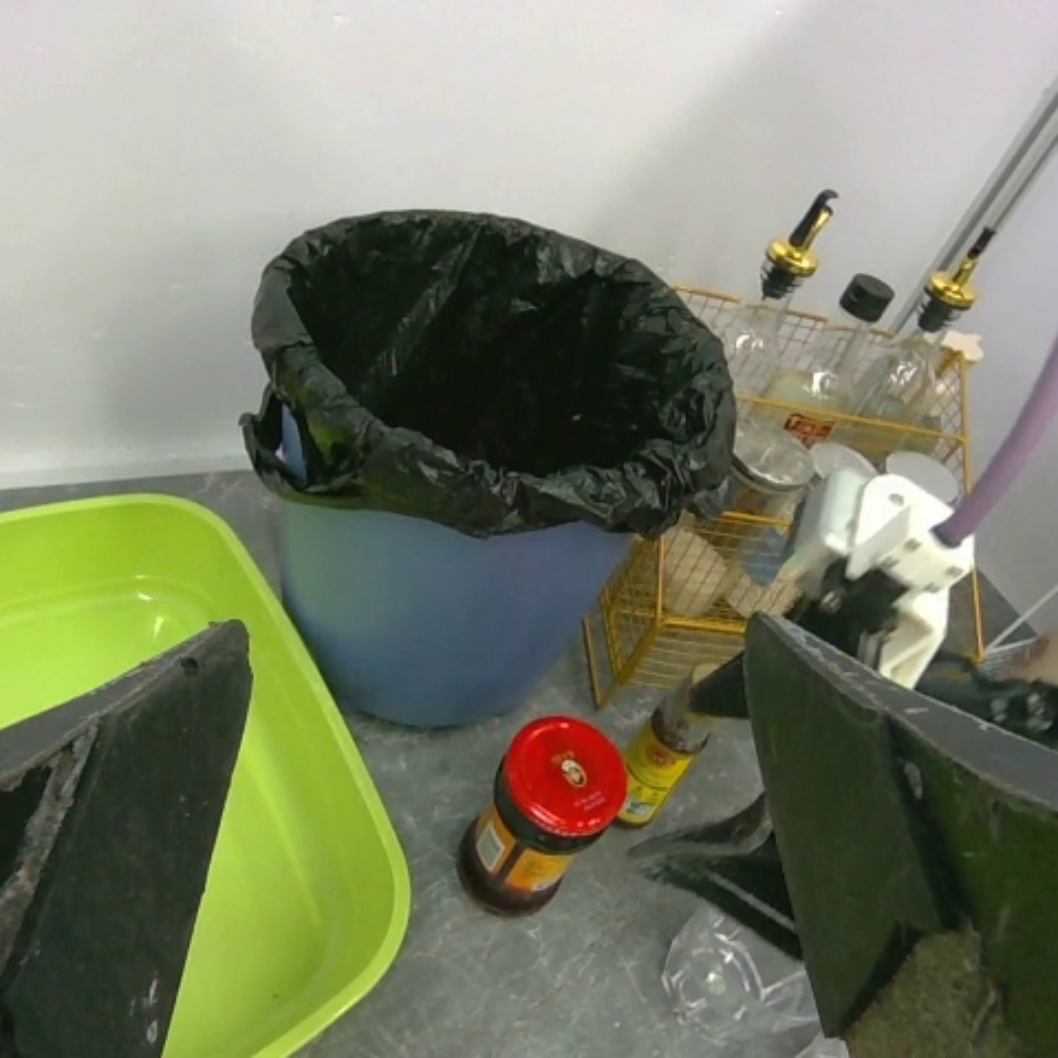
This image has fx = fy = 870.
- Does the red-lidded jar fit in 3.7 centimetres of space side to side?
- Nope.
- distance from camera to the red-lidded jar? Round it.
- 44 centimetres.
